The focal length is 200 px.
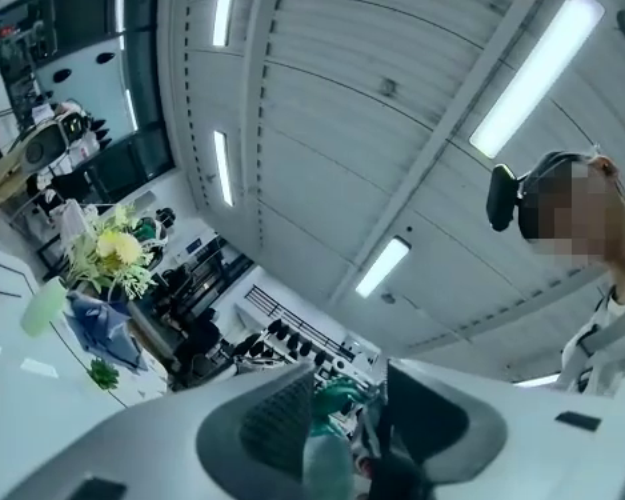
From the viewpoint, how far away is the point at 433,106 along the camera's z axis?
1.174 m

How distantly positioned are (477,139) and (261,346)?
10.780ft

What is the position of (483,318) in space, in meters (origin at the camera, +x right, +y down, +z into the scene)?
(2.221, 0.886, 1.975)

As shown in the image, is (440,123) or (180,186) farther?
(180,186)

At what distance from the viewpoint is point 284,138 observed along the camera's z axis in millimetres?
2226

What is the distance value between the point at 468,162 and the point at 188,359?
4059 mm

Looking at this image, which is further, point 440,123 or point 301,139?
point 301,139

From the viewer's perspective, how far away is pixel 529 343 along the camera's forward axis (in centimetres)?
161.1

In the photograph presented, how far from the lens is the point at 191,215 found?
4463 millimetres

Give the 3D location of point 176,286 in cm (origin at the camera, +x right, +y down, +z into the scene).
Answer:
(-359.0, 87.9, 489.0)

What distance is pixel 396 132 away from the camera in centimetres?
148.1

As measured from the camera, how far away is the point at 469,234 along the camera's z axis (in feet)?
5.092

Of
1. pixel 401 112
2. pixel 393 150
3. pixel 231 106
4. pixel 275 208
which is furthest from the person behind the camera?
pixel 275 208

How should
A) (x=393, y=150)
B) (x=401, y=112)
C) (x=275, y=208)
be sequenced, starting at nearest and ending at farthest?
(x=401, y=112)
(x=393, y=150)
(x=275, y=208)

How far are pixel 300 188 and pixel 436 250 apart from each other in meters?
1.814

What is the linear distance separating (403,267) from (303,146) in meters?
1.871

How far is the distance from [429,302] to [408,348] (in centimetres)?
170.9

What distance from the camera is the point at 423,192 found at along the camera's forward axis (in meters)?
1.644

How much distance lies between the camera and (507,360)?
203.7 centimetres

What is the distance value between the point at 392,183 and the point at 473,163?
75.2 cm

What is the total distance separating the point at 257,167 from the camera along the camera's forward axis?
9.231 ft

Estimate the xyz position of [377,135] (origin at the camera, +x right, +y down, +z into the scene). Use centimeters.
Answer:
(54.3, -102.7, 159.7)
